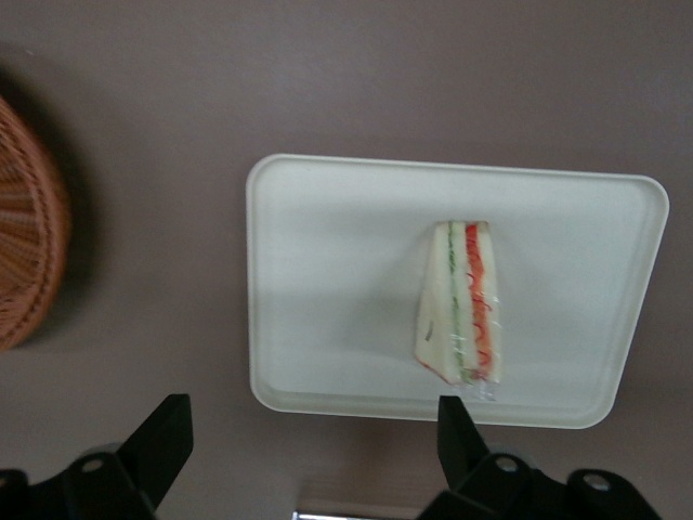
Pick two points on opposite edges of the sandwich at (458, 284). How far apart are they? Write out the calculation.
Real size ≈ 14.4 cm
Edges: (458, 221), (458, 385)
Size in pixels = 385 − 221 = 164 px
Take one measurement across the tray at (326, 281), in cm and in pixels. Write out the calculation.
Real size ≈ 37.9 cm
Edges: (248, 281), (639, 304)
Size in pixels = √((639 − 248)² + (304 − 281)²) = 392 px
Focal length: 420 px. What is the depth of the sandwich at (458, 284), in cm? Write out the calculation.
Depth = focal length × real size / size in pixels = 420 × 14.4 / 164 = 36.9 cm
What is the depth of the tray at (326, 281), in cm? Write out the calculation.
Depth = focal length × real size / size in pixels = 420 × 37.9 / 392 = 40.6 cm
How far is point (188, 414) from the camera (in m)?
0.150
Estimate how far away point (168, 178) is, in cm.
38.4
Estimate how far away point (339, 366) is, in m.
0.437
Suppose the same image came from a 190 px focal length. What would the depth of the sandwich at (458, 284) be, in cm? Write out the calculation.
Depth = focal length × real size / size in pixels = 190 × 14.4 / 164 = 16.7 cm
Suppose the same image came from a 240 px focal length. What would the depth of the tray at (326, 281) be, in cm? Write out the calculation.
Depth = focal length × real size / size in pixels = 240 × 37.9 / 392 = 23.2 cm
